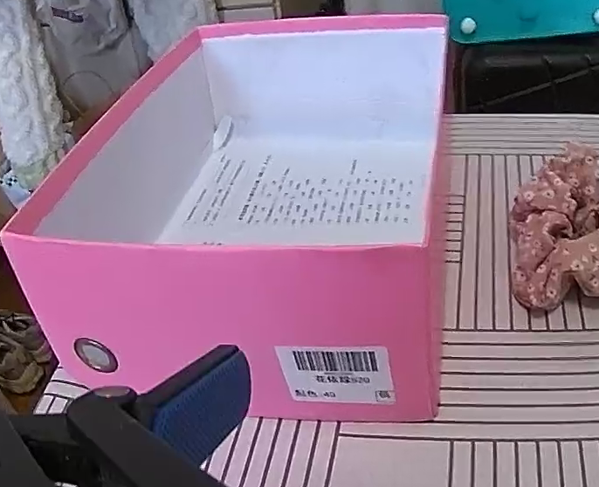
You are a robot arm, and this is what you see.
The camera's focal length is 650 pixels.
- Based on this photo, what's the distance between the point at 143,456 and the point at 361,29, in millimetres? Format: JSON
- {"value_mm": 442}
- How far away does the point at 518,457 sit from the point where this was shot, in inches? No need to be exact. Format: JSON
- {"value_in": 11}
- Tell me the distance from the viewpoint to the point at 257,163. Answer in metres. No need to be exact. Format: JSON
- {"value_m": 0.53}
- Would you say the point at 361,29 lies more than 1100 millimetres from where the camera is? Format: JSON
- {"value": false}
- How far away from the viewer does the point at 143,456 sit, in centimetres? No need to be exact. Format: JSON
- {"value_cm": 8}
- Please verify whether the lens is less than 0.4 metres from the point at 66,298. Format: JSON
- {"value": true}
